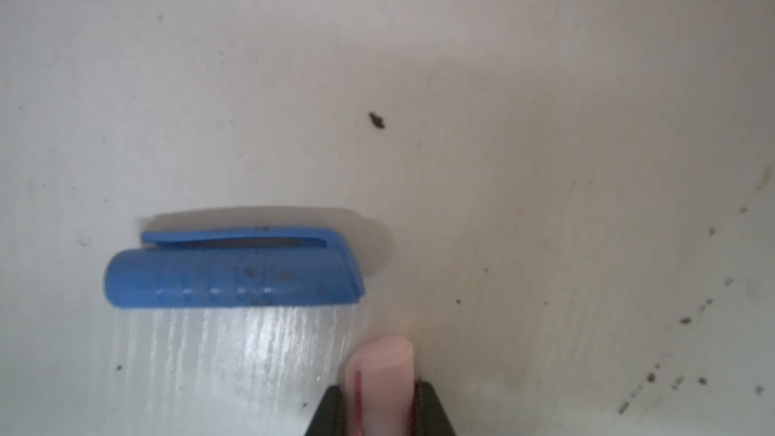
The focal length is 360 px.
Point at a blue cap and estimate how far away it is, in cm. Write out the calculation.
Location: (233, 277)
Edges: (106, 269), (358, 265)
Apparent size = √((358 − 106)² + (269 − 265)²) = 252 px
True size ≈ 5.6 cm
Distance from the camera = focal length × true size ÷ apparent size = 360 × 5.6 ÷ 252 = 8.0 cm
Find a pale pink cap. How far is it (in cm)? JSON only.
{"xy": [383, 361], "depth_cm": 9.2}
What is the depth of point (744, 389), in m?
0.09
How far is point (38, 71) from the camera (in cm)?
8.3
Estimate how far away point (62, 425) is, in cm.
10.2
